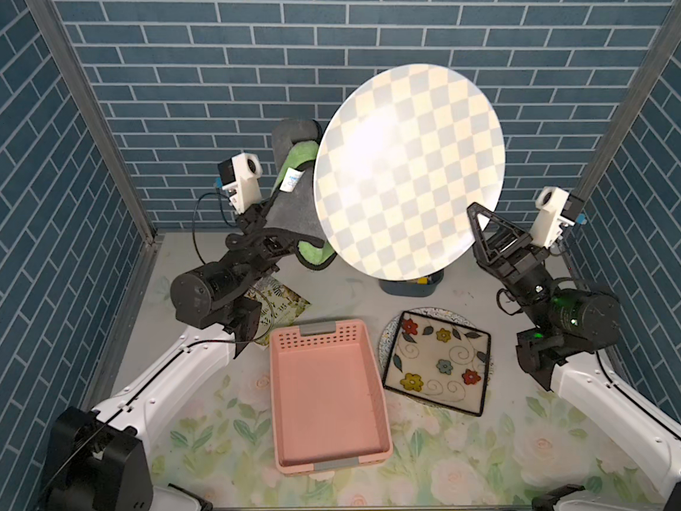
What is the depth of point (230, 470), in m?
0.83
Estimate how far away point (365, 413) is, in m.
0.89
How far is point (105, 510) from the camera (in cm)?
41.2
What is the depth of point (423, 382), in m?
0.93
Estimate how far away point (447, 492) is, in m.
0.81
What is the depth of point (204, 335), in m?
0.55
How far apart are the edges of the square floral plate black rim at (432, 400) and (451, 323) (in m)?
0.19
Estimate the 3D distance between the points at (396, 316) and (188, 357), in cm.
60.8
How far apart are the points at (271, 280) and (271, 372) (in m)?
0.31
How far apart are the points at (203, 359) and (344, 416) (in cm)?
44.5
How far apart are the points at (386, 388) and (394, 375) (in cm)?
3.6
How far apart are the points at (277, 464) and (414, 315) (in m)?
0.46
